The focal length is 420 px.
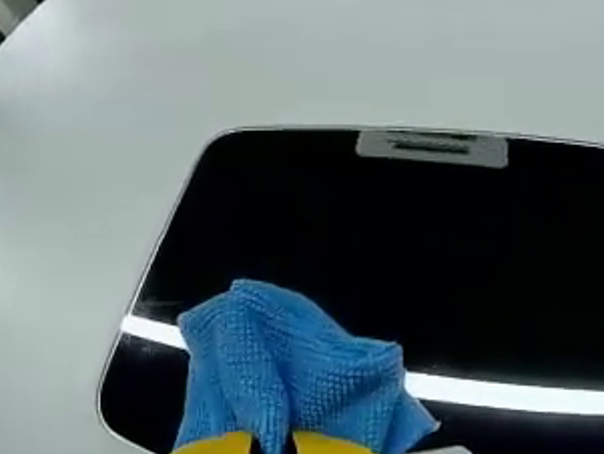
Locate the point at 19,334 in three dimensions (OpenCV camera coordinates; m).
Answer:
(-0.161, 0.061, 0.197)

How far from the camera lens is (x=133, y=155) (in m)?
0.250

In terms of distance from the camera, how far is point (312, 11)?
0.287m

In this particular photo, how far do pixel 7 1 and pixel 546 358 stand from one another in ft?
15.958

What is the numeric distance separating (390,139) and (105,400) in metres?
0.174

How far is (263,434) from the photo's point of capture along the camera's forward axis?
0.326 ft

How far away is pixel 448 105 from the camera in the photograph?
0.200m

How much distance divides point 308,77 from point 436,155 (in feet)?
0.332

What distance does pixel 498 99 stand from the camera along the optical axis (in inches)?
7.60

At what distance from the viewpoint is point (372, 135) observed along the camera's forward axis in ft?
0.640

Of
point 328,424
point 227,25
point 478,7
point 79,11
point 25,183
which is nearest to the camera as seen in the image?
point 328,424

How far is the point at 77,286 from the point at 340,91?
18.0cm

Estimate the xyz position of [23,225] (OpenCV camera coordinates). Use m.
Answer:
(-0.195, -0.003, 0.250)

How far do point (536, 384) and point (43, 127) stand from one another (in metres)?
0.400

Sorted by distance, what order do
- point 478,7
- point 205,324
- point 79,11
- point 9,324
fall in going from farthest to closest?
point 79,11
point 478,7
point 9,324
point 205,324

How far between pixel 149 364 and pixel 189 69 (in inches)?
8.57

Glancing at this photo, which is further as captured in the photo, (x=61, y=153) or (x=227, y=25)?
(x=227, y=25)

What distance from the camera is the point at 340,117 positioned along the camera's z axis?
214mm

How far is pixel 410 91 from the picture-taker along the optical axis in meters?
0.213

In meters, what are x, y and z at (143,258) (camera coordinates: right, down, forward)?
(-0.079, 0.015, 0.199)

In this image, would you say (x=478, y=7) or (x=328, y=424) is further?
(x=478, y=7)

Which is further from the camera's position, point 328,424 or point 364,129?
point 364,129

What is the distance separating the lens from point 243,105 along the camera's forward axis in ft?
0.796
